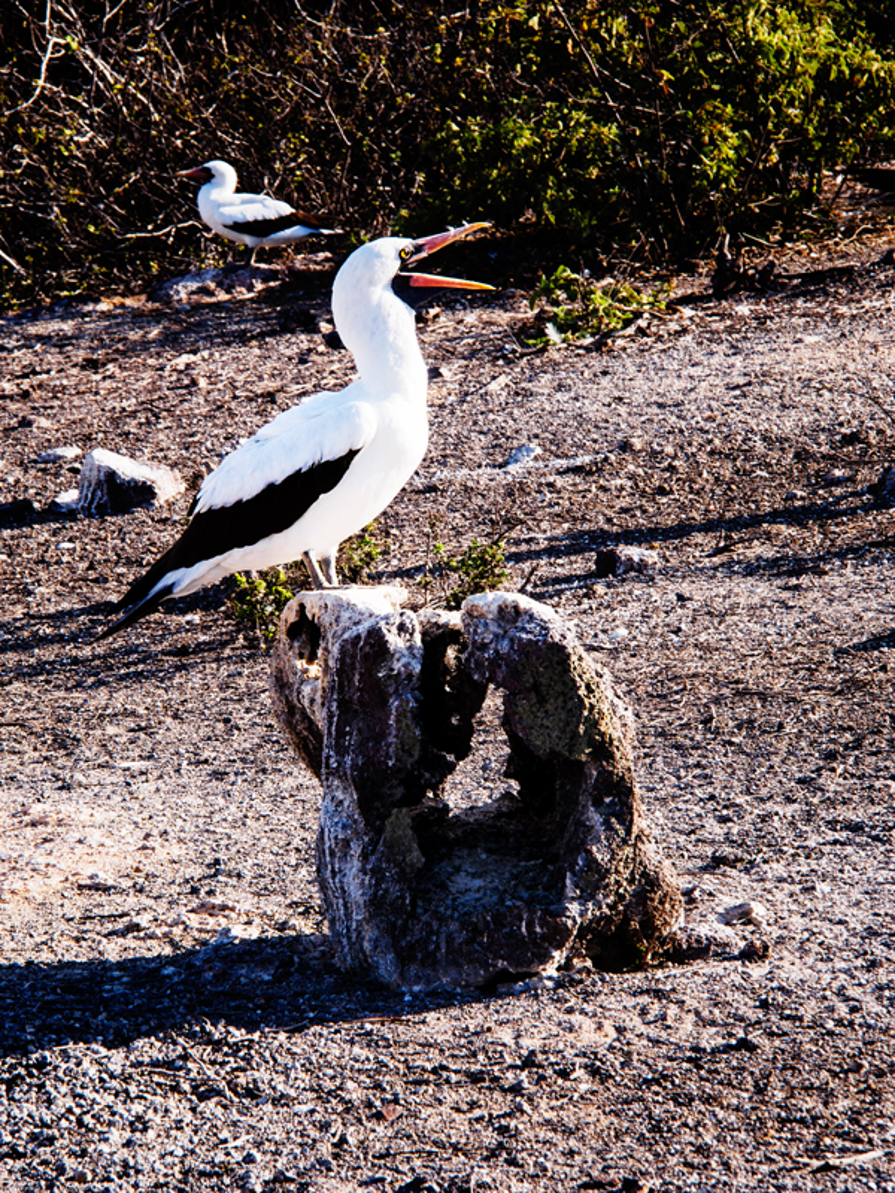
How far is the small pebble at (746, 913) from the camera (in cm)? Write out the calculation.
Edges: (718, 915), (768, 915)
Real span ~ 13.7 cm
Span in the image = 768 - 718 = 50 px
Focal length ~ 2760 px
Depth = focal length * real span / span in the image = 2760 * 13.7 / 50 = 756.2 cm
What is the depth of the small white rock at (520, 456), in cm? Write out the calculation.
Edges: (503, 468), (538, 446)
Real span ~ 22.7 cm
Span in the image = sqrt((538 - 503)**2 + (468 - 446)**2) = 41 px
Depth = focal length * real span / span in the image = 2760 * 22.7 / 41 = 1528.1 cm
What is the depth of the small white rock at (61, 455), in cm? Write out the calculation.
Edges: (35, 459), (81, 450)
Real span ~ 27.3 cm
Span in the image = sqrt((81 - 35)**2 + (459 - 450)**2) = 47 px
Depth = focal length * real span / span in the image = 2760 * 27.3 / 47 = 1603.1 cm
